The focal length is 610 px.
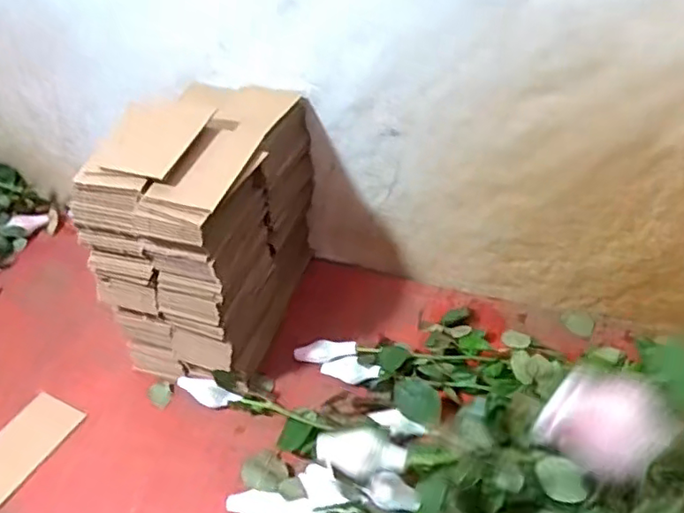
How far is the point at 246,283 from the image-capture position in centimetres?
74.6

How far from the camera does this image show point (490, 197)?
32.05 inches

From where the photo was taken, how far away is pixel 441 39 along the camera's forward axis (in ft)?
2.33

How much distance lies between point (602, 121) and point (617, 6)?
13.0 cm

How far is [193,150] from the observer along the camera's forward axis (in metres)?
0.68

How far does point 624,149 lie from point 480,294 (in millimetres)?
303

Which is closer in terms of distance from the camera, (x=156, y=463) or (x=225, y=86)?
(x=156, y=463)

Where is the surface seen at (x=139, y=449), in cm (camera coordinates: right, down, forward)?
(-24.9, 23.7, 74.5)

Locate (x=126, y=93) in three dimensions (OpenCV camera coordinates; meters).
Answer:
(-0.330, -0.250, 0.931)

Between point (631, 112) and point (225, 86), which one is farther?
point (225, 86)

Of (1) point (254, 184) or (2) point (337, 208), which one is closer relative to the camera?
(1) point (254, 184)

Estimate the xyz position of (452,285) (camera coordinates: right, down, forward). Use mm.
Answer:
(167, 43, 914)

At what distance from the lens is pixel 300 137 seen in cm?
81.1

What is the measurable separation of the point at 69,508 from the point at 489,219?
24.54 inches

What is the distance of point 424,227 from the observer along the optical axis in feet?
2.87

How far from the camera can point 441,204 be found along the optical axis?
33.23 inches

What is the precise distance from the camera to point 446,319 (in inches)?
33.84

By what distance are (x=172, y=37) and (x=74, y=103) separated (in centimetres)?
23.8

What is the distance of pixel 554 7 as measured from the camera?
2.096 ft

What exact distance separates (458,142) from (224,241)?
1.080ft

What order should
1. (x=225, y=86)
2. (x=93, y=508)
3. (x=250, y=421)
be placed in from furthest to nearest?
(x=225, y=86)
(x=250, y=421)
(x=93, y=508)

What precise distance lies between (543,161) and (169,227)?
1.502ft

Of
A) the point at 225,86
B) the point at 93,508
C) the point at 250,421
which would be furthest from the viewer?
the point at 225,86
